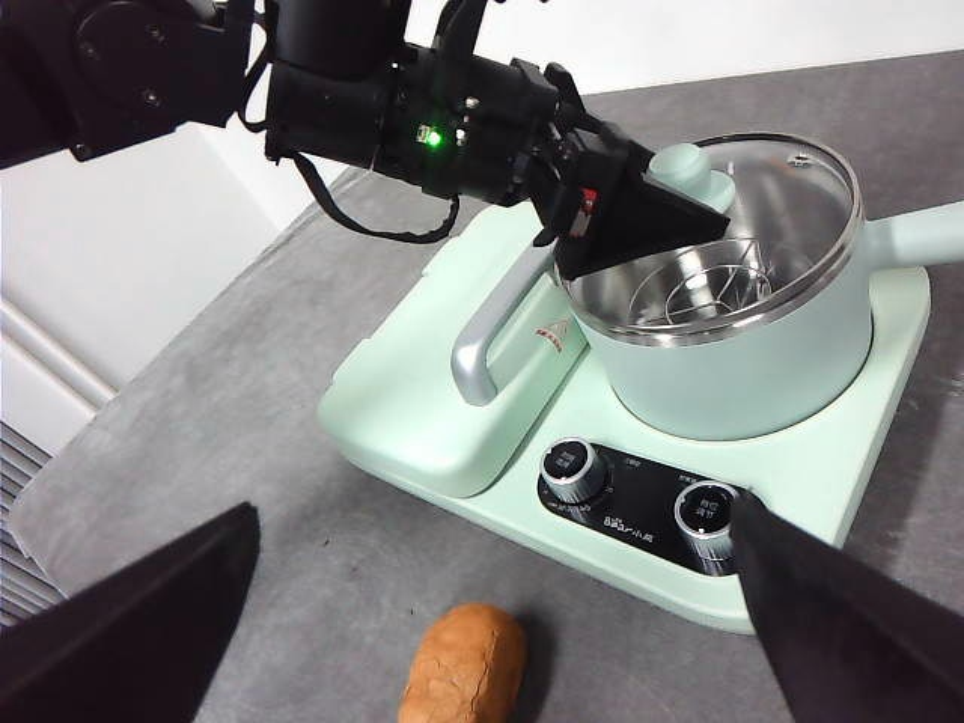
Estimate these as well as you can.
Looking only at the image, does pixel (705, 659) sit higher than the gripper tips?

No.

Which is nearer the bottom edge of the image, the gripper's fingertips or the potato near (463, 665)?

The potato near (463, 665).

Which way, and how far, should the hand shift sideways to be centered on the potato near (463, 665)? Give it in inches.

0.7 inches to the left.

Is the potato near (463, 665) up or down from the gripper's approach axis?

Down.

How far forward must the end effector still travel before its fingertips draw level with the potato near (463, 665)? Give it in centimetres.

17.5 centimetres.

